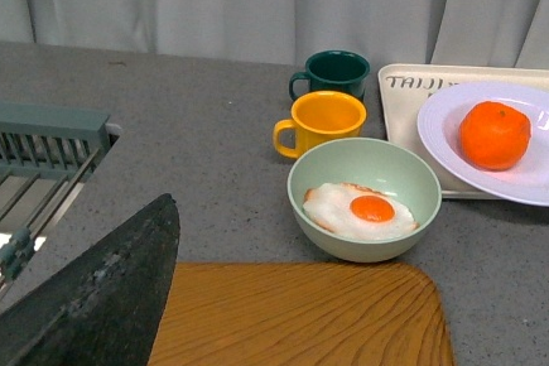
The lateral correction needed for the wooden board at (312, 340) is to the left.
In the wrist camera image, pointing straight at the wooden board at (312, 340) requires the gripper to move down.
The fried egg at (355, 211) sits 35.8 cm from the gripper's fingertips.
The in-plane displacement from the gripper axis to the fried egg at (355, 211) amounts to 0.5 cm to the right and 23.0 cm down.
